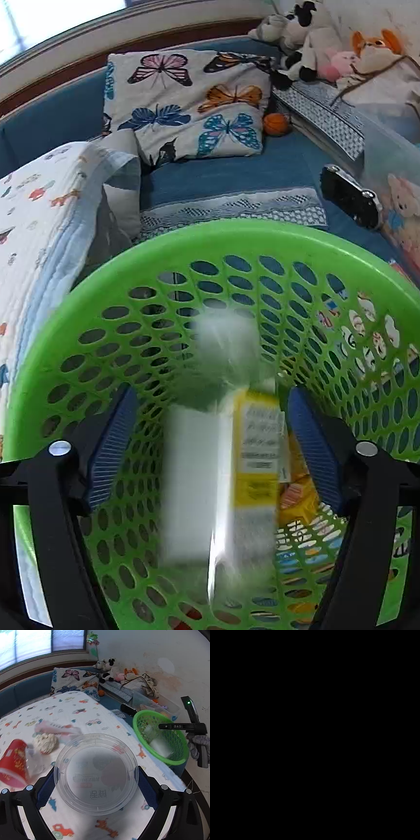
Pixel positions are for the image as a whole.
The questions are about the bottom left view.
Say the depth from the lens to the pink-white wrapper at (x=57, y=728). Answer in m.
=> 0.207 metres
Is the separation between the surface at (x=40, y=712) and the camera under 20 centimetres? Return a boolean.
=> false
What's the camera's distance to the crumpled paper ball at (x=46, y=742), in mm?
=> 192 millimetres
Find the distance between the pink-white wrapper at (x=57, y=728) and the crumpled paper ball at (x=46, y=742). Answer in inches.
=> 1.6 inches
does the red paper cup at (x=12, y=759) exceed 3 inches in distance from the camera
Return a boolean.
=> true
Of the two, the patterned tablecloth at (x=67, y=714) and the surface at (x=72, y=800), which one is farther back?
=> the patterned tablecloth at (x=67, y=714)
